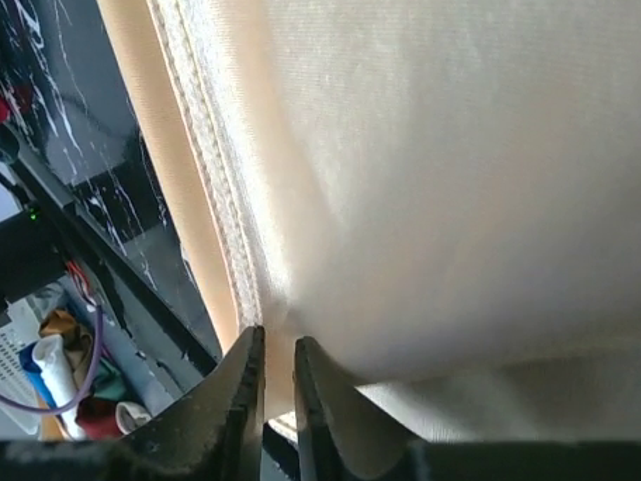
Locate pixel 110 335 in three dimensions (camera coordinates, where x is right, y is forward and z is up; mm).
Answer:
(-244, 618, -110)

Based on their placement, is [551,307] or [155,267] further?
[155,267]

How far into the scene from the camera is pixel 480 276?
0.088 m

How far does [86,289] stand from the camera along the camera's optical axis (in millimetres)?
472

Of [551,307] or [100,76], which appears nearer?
[551,307]

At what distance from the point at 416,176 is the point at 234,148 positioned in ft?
0.179

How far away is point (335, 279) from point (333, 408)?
0.123ft

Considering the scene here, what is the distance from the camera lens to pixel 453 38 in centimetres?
7.2

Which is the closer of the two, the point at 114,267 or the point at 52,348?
the point at 114,267

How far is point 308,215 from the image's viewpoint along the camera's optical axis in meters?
0.122

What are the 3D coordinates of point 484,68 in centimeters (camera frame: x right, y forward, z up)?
(2.0, 7.1, 2.1)

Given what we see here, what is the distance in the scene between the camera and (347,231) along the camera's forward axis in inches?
4.42

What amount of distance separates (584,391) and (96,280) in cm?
36.8

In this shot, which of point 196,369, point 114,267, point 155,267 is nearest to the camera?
point 155,267

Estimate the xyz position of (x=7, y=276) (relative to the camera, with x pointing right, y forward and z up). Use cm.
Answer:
(-24.0, 40.3, -2.7)

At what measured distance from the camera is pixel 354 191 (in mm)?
105

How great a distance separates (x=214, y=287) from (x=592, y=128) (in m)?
0.114

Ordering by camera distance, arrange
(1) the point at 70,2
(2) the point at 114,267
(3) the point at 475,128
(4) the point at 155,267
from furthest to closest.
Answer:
(2) the point at 114,267 → (4) the point at 155,267 → (1) the point at 70,2 → (3) the point at 475,128

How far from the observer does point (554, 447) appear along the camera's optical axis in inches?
1.36

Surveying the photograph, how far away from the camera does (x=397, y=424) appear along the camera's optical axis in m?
0.086

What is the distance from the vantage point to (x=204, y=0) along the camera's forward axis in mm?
109

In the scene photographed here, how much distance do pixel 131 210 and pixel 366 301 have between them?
162 millimetres

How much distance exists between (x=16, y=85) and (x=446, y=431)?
314mm
